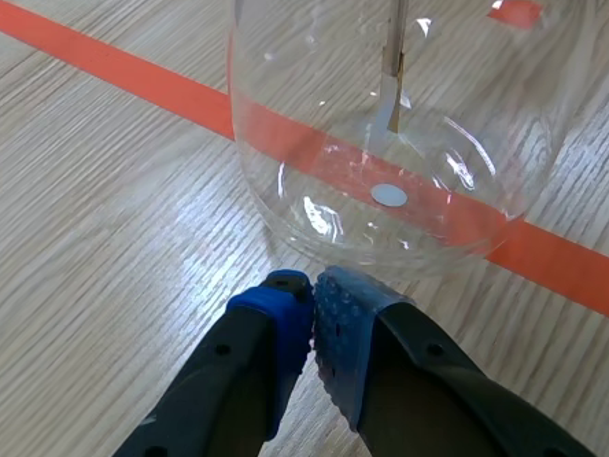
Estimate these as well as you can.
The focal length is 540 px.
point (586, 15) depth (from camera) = 9.4 in
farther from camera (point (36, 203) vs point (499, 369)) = point (36, 203)
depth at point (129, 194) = 7.8 in
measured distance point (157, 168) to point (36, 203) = 1.9 in
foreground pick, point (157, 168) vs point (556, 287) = point (556, 287)
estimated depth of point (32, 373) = 6.2 in
